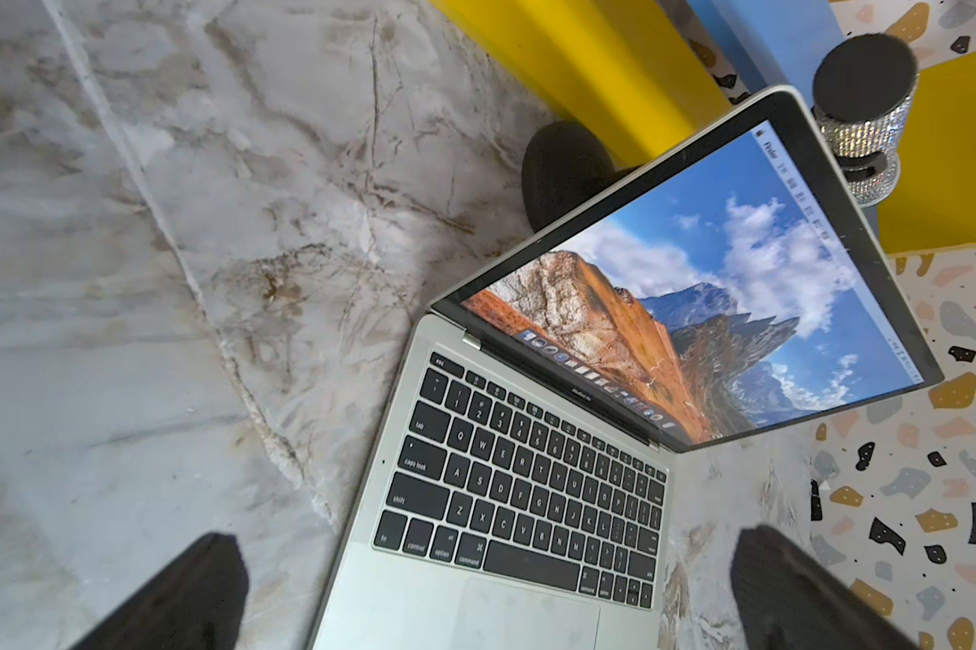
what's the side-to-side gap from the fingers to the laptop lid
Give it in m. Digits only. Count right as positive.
0.121
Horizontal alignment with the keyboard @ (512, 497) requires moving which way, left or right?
right
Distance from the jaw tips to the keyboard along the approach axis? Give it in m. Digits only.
0.168
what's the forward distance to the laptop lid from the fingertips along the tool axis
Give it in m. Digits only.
0.185
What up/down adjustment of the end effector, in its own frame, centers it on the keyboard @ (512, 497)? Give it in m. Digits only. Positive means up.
-0.183
